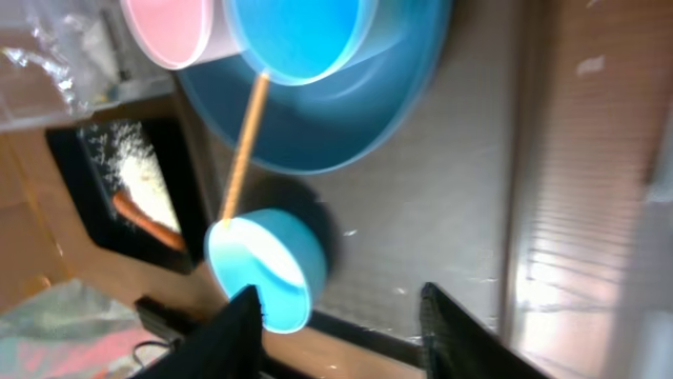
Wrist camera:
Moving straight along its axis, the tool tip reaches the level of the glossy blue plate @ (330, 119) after 0.175 m.
